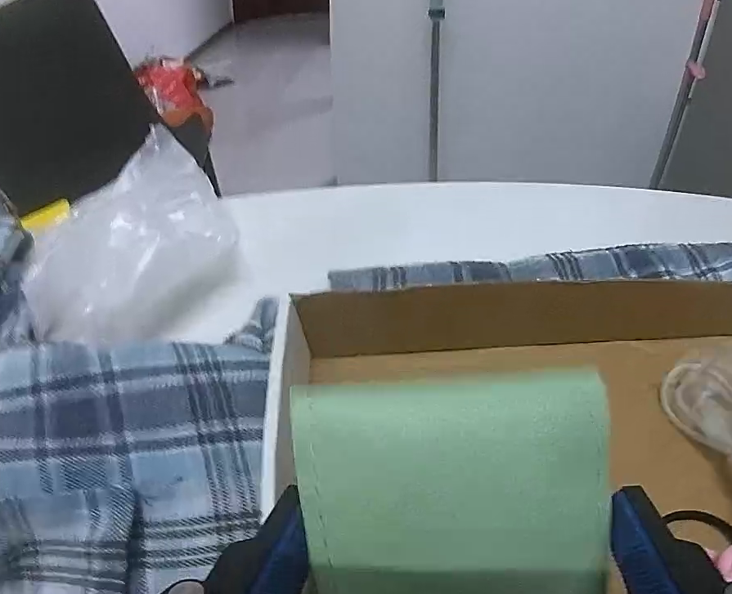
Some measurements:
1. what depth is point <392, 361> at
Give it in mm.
210mm
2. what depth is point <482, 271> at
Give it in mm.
258mm
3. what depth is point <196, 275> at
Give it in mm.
244mm
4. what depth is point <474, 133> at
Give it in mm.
1259mm
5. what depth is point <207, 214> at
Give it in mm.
277mm
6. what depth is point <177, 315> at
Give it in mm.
245mm
